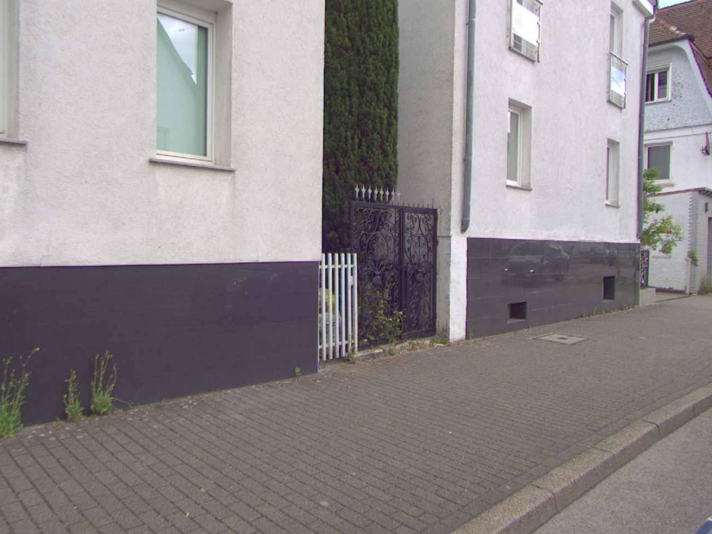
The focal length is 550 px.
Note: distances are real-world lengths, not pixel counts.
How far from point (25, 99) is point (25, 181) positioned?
21.9 inches

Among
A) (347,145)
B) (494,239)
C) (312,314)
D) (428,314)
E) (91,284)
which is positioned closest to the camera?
(91,284)

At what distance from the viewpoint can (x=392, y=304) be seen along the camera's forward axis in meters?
7.67

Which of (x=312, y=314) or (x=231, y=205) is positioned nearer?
(x=231, y=205)

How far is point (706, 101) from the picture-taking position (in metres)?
21.6

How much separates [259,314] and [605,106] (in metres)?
10.1

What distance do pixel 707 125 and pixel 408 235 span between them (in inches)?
726

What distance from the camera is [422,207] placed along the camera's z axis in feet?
25.8

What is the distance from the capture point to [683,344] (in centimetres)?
891

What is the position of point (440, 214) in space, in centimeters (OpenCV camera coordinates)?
(120, -72, 812)

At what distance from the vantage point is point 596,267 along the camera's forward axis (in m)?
12.1

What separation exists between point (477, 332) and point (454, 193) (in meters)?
2.06

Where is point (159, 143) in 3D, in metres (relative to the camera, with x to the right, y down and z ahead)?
(-1.75, -1.05, 4.67)

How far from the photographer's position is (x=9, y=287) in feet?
11.5

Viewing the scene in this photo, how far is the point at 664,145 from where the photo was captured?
2277cm

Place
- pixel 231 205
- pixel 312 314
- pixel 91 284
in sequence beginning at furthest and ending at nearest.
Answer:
pixel 312 314
pixel 231 205
pixel 91 284

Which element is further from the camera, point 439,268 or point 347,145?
point 439,268

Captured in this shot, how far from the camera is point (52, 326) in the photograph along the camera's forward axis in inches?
148

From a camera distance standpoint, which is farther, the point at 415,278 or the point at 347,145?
the point at 415,278

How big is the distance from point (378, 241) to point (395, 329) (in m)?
1.16

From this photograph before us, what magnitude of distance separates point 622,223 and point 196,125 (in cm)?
1134

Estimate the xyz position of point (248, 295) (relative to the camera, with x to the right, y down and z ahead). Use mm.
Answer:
(-1019, 264, 5102)

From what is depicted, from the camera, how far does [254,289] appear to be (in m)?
5.16
